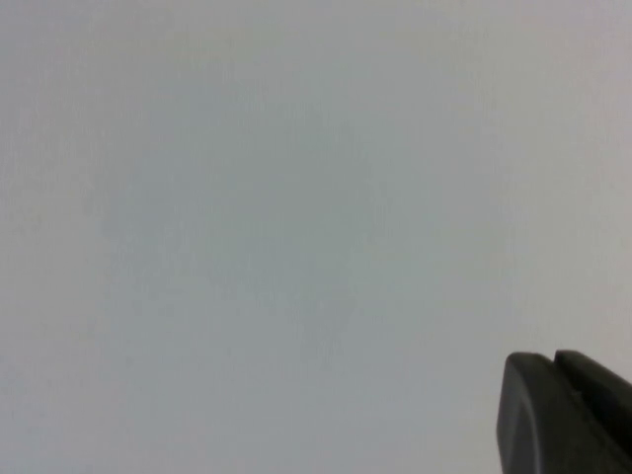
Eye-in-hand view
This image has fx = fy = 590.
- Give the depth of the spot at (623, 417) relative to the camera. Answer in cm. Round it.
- 9 cm
